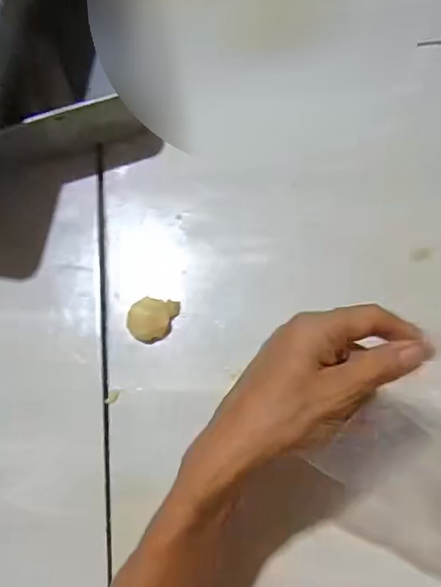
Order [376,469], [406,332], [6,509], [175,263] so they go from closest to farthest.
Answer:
1. [406,332]
2. [376,469]
3. [175,263]
4. [6,509]

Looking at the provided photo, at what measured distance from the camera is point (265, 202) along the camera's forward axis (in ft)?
1.534

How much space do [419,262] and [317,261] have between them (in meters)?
0.084

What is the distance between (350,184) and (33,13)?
291mm

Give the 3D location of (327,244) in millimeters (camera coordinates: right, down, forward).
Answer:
(95, -42, 466)

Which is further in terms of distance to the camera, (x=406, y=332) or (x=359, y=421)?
(x=359, y=421)

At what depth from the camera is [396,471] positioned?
15.83 inches

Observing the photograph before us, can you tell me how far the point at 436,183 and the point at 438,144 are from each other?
0.031 m

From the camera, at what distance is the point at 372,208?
1.501 ft

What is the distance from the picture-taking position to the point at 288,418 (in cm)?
27.2

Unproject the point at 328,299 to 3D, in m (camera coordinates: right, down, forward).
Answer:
(0.096, 0.007, 0.461)

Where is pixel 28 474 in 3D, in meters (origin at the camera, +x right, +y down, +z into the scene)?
(-0.236, 0.222, 0.598)

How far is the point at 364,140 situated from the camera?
462 millimetres

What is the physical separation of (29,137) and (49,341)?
286mm

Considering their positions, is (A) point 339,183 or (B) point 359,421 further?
(A) point 339,183

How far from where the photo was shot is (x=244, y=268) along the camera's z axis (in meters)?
0.464

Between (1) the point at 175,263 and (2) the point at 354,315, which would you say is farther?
(1) the point at 175,263

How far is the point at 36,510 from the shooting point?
23.34 inches

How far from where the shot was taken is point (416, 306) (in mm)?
435

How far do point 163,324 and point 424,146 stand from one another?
0.261m

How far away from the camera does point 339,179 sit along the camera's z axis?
1.525ft

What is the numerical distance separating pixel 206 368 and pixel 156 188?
0.164 meters

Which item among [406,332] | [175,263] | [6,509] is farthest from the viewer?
[6,509]
